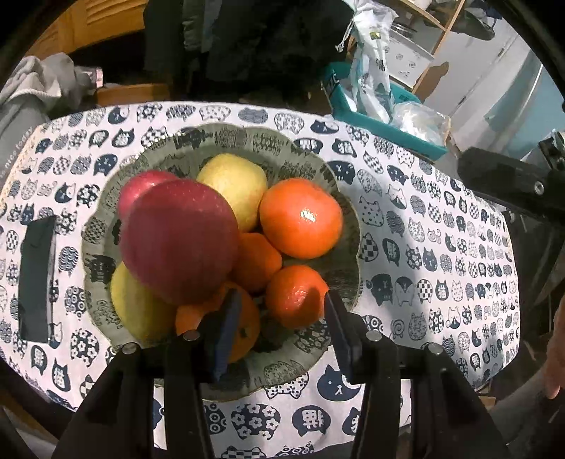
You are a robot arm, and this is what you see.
Operator: When you look at this picture and think about how far things are from the camera, which would you say is nearer, the surface at (409, 248) or the surface at (176, 70)?
Robot: The surface at (409, 248)
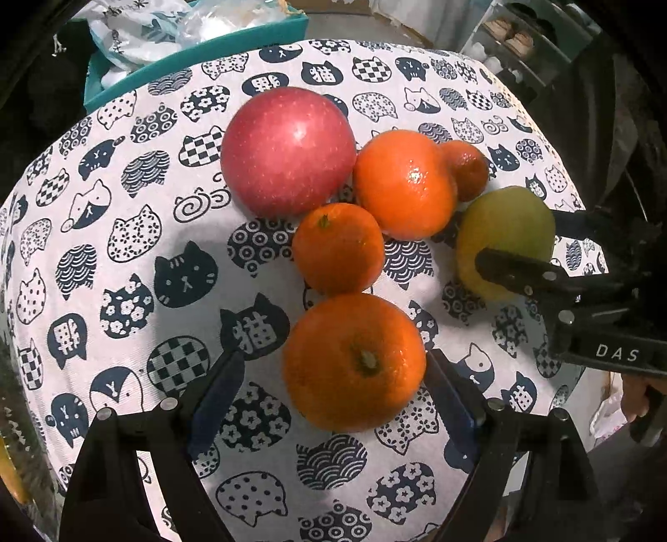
Operator: When you look at this picture and think about how far things are from the camera, which would you say is nearer, the surface at (351, 357) or the surface at (254, 205)?
Robot: The surface at (351, 357)
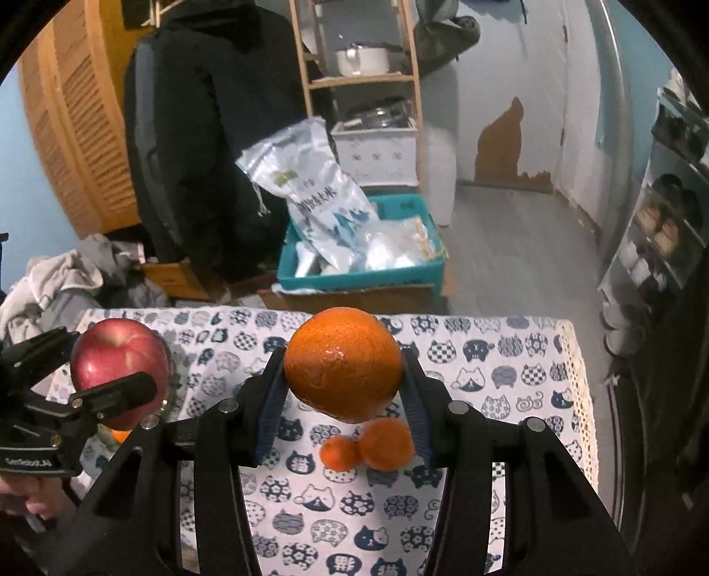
Operator: When you look at this picture and think about how far things are from the camera, which would you say is nearer, the surface at (251, 223) or the surface at (534, 165)?
Robot: The surface at (251, 223)
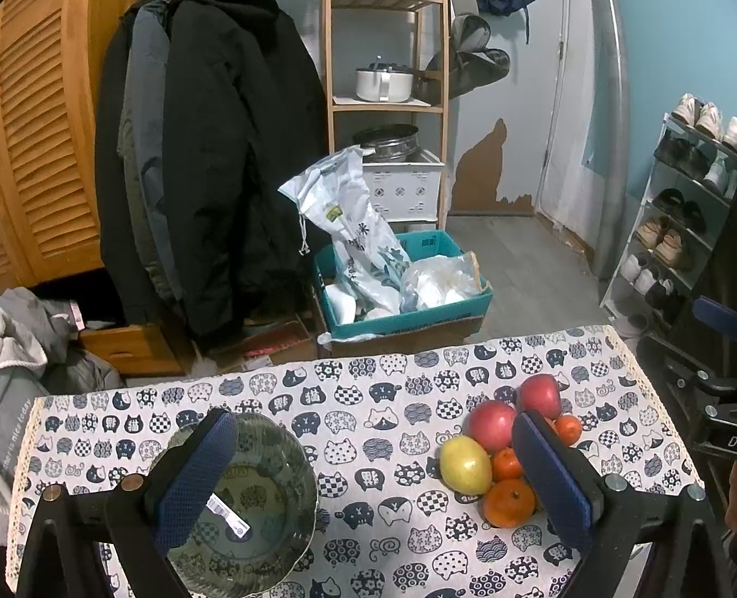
Operator: When you look at this picture and think about how far things are from the camera, which would you say is nearer, the surface at (449, 393) or the surface at (277, 572)?
Robot: The surface at (277, 572)
